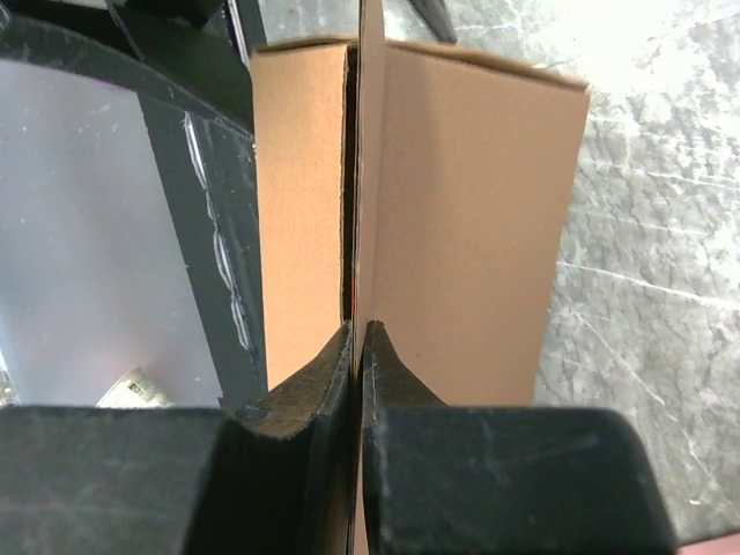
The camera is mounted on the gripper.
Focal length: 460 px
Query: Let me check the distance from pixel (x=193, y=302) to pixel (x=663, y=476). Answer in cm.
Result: 45.1 centimetres
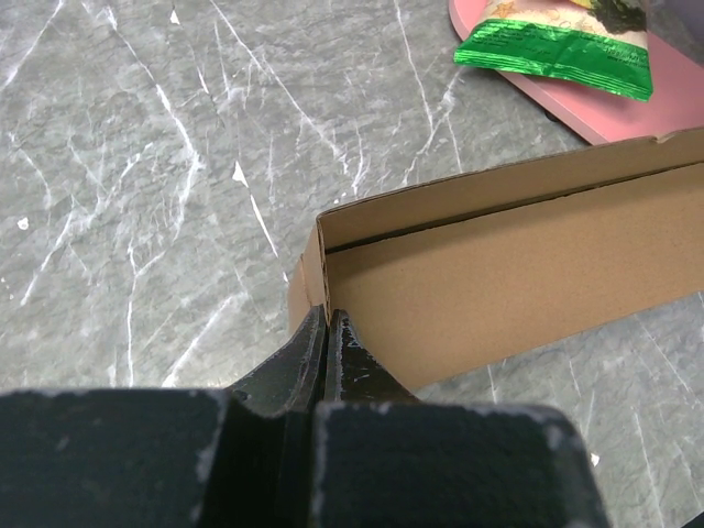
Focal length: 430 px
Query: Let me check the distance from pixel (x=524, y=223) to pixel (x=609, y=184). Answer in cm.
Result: 5.1 centimetres
